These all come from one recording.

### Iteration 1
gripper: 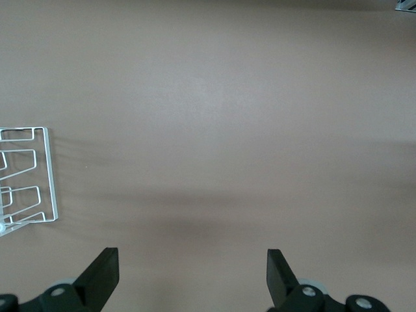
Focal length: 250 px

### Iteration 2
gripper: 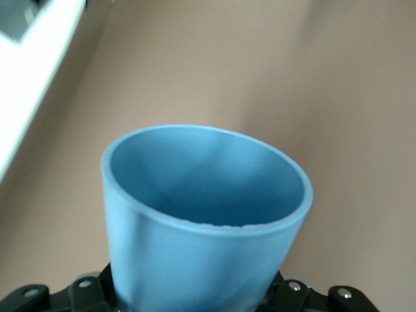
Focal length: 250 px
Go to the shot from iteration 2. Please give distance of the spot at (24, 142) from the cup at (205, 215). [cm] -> 41.6 centimeters
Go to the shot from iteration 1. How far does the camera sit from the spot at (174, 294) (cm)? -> 64.5 centimeters
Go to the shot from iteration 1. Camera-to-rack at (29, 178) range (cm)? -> 60.4 centimeters
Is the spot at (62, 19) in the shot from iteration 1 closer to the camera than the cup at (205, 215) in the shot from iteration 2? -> no
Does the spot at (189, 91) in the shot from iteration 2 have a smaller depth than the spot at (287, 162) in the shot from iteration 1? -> yes
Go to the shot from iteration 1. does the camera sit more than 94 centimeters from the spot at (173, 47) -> no
